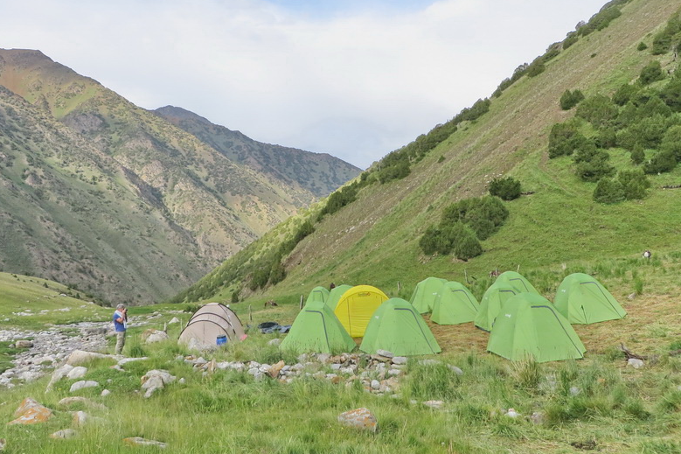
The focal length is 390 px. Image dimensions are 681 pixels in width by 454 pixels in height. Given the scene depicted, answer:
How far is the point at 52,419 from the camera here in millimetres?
6461

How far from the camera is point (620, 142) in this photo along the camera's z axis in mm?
27347

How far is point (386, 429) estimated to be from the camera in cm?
609

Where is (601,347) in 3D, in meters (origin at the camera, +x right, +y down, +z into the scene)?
(7.51, 3.48, 11.24)

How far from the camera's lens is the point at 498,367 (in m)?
9.57

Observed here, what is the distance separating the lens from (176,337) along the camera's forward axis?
17.6 m

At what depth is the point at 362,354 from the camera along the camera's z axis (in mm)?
12339

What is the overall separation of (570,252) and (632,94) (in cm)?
1635

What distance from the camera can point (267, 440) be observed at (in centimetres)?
524

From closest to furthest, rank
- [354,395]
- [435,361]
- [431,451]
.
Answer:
1. [431,451]
2. [354,395]
3. [435,361]

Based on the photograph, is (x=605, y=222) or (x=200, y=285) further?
(x=200, y=285)

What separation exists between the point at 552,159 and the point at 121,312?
98.8ft

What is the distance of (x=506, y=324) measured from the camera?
1177 cm

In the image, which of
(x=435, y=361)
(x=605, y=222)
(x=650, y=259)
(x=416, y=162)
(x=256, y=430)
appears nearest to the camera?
(x=256, y=430)

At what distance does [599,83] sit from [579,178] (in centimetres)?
1384

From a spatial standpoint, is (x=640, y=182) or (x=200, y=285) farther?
(x=200, y=285)

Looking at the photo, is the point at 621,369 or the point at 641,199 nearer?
the point at 621,369

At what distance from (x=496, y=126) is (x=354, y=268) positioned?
22.0 m

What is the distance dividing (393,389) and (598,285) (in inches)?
389

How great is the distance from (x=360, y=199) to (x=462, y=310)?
3318 cm

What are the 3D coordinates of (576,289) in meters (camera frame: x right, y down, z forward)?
(8.77, 2.31, 14.51)

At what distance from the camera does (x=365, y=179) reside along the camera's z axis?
54.8 m

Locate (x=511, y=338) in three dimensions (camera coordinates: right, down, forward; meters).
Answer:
(5.03, 3.26, 11.47)
